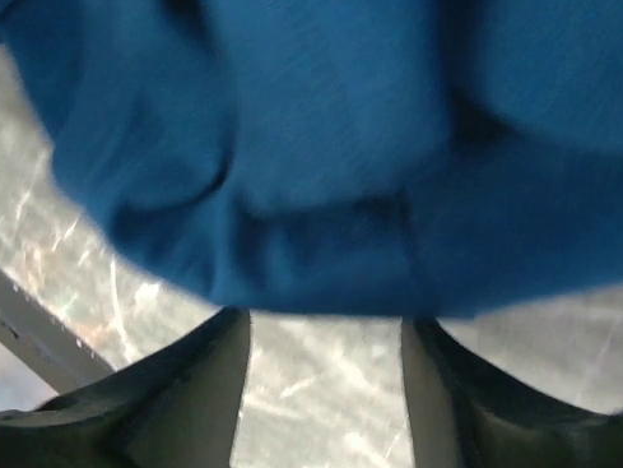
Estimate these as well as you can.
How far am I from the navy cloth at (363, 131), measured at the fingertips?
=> 2.9 inches
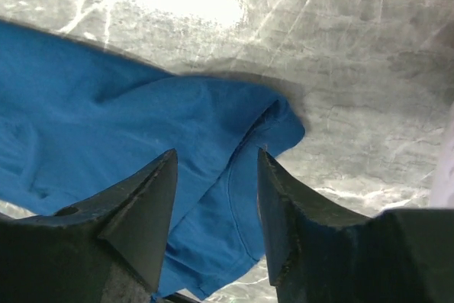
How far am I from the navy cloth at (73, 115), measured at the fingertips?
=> 5.9 inches
